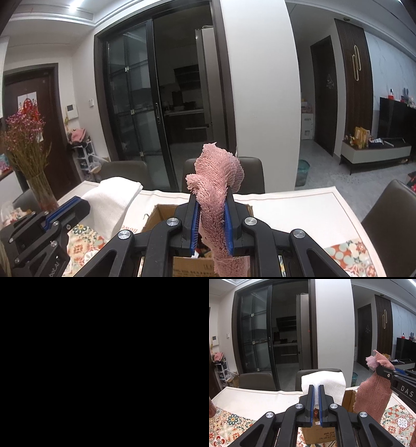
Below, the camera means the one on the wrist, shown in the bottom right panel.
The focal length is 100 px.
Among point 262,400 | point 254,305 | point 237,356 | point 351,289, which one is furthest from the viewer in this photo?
point 237,356

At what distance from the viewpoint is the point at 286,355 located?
337.8cm

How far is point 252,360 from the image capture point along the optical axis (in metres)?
1.565

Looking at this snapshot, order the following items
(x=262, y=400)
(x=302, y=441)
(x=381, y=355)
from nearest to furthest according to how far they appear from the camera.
(x=381, y=355) < (x=302, y=441) < (x=262, y=400)

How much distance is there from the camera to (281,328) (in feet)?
11.159

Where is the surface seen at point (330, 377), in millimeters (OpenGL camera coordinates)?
(29, -23, -146)

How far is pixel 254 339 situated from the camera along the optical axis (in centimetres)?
143.8

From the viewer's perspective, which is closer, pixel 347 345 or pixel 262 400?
pixel 262 400

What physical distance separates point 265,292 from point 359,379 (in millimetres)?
2824

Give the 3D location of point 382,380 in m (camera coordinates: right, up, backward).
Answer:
(0.139, -0.035, -0.151)

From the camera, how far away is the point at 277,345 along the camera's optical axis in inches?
129.69

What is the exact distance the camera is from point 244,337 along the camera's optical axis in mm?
1419

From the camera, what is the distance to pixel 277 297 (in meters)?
2.330

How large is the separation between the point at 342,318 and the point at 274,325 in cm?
282.4

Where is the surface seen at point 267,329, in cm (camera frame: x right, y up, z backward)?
(-74.2, 54.0, -137.5)

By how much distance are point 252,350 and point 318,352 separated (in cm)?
121.3

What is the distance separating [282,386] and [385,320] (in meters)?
3.161

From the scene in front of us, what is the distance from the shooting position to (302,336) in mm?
1561

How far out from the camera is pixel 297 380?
726 mm

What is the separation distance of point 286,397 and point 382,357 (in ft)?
1.932

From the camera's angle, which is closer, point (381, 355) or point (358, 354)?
point (381, 355)

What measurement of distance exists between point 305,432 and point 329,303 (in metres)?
1.479

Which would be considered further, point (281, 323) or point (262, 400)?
point (281, 323)
